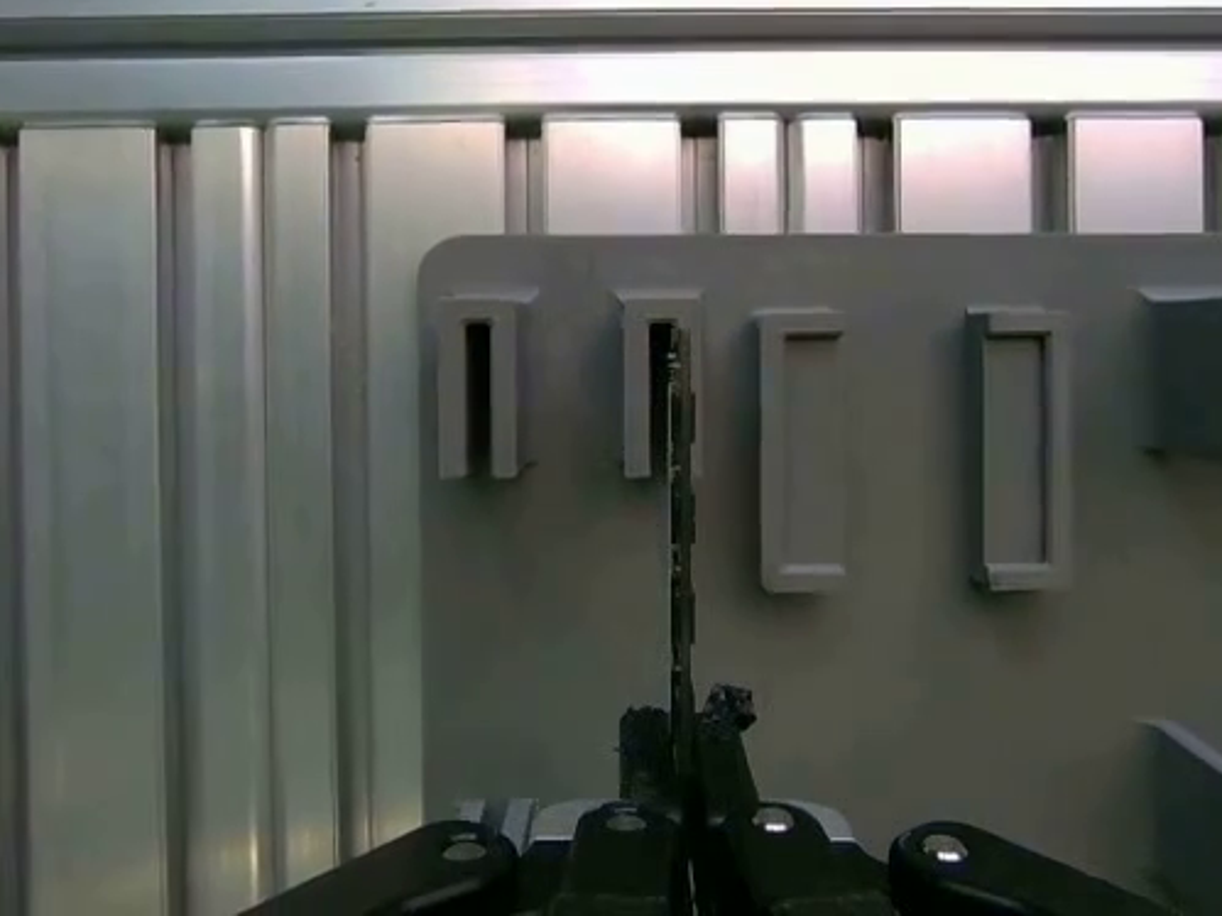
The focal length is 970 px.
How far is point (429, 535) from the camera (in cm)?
21.3
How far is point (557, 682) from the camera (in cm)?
21.3
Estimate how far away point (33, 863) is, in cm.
21.9
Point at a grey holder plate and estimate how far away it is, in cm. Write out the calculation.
Location: (963, 579)
Edges: (888, 238), (888, 838)
Apparent size = 838 - 238 = 600 px
Real size ≈ 13.3 cm
Depth = focal length · real size / apparent size = 970 · 13.3 / 600 = 21.5 cm
